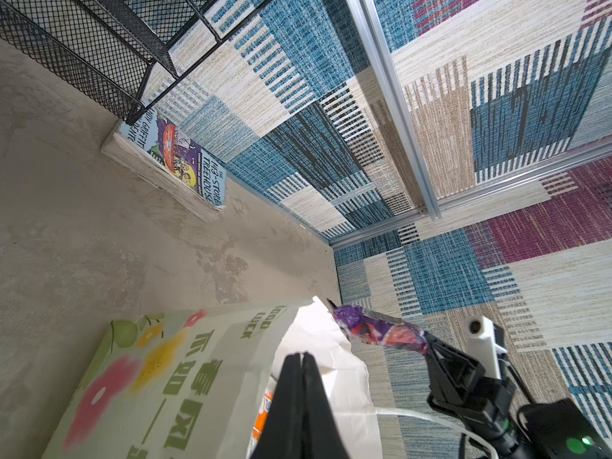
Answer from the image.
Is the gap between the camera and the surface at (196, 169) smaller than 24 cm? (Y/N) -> N
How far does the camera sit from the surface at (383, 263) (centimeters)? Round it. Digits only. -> 92
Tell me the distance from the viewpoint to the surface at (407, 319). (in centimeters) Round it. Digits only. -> 83
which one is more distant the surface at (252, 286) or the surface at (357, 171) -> surface at (357, 171)
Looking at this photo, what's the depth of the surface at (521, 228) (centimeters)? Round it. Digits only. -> 74
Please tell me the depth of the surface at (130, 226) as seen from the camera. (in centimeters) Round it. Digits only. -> 36
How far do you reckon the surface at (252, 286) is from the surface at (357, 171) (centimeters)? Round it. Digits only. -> 40
